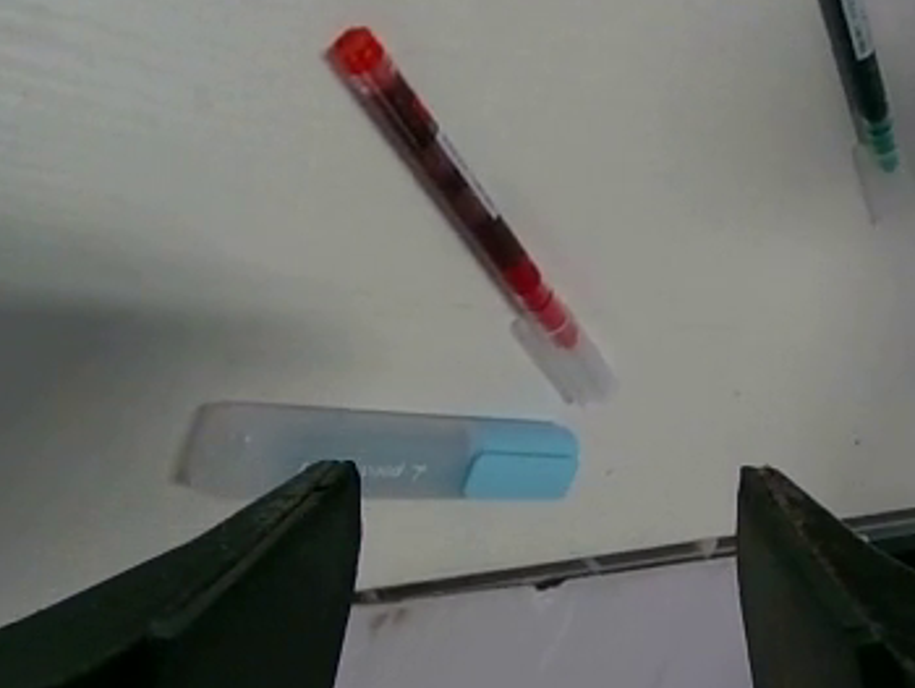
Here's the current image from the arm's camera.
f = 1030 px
Euclidean distance to the light blue marker at (385, 448) from fingertips: 12.5 cm.
